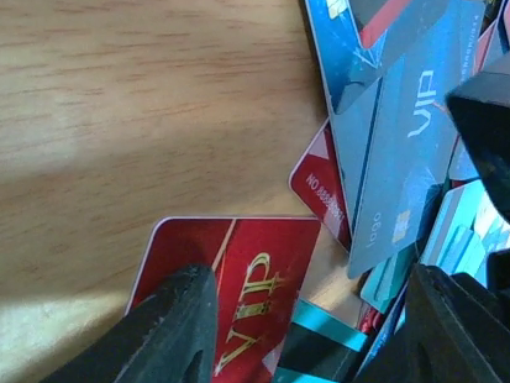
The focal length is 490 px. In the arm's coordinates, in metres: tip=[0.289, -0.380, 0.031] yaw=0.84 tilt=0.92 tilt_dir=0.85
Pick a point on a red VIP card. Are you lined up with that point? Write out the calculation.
Red VIP card: pixel (257, 255)
Where the gripper would land if lowered straight down: (242, 252)
Gap right in the image ≈ 0.005 m
Gap up in the image ≈ -0.004 m
Image right, in the arm's axes = (cos(yaw), sin(yaw)) = (cos(0.84), sin(0.84)) = (0.667, 0.745)
Image up, in the arm's axes = (-sin(yaw), cos(yaw)) = (-0.745, 0.667)
Move = gap right × image right + gap up × image up = 0.005 × (0.667, 0.745) + (-0.004) × (-0.745, 0.667) = (0.006, 0.001) m
New position = tip + move = (0.289, -0.380) + (0.006, 0.001) = (0.295, -0.379) m
Length of the move = √(0.006² + 0.001²) = 0.006 m
Lined up (within 0.02 m)? 0.006 < 0.02, so yes
